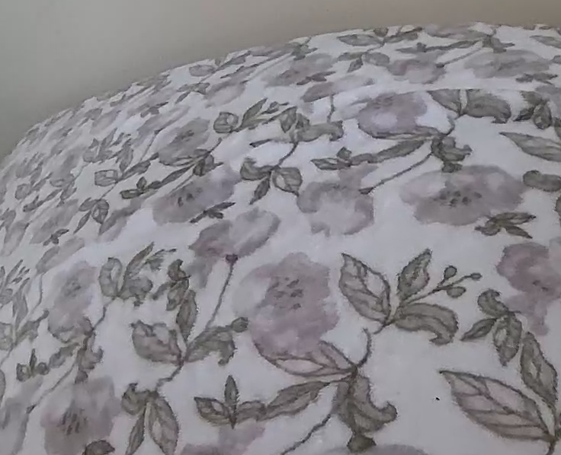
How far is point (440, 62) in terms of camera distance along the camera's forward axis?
1.361 feet

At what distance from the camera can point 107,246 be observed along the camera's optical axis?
1.296ft

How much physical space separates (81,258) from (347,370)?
11.22 inches

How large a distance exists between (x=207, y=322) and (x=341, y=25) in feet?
1.392

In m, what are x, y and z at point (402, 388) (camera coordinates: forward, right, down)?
(0.213, 0.059, 0.079)

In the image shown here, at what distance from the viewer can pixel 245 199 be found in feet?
1.193

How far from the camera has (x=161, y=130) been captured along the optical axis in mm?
518

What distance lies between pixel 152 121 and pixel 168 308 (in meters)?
0.310

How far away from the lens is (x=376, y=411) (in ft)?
0.692

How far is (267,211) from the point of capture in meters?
0.344

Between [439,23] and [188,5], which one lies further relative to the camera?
[188,5]

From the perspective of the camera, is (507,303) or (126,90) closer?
(507,303)

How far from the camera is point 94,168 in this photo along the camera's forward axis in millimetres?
533

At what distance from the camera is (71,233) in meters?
0.452

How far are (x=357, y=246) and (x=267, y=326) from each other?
0.243ft

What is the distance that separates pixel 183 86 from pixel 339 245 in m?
0.395

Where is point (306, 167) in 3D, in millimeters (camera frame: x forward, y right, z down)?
(363, 19, -47)

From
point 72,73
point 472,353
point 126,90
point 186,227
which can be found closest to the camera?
point 472,353

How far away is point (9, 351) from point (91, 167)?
241 millimetres

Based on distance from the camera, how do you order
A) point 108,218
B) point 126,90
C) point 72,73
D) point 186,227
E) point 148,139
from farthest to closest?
point 72,73, point 126,90, point 148,139, point 108,218, point 186,227

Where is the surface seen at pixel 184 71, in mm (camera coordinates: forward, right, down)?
(630, -143, -222)

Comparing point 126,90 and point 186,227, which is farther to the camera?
point 126,90

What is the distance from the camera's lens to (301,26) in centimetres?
57.5
